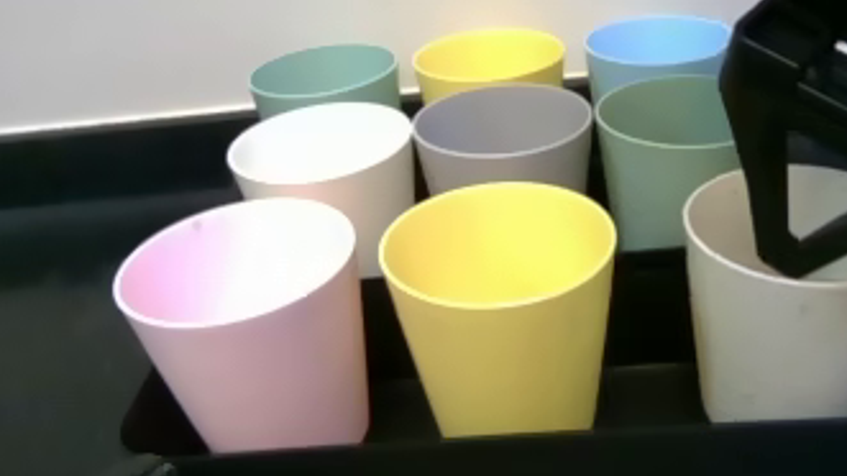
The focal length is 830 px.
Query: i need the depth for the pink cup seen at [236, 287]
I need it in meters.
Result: 0.291
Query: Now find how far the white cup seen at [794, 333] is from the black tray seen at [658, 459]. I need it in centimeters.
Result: 6.2
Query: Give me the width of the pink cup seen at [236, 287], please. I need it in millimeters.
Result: 66
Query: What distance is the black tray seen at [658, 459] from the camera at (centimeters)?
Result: 27.0
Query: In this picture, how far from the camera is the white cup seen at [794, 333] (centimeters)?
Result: 24.3
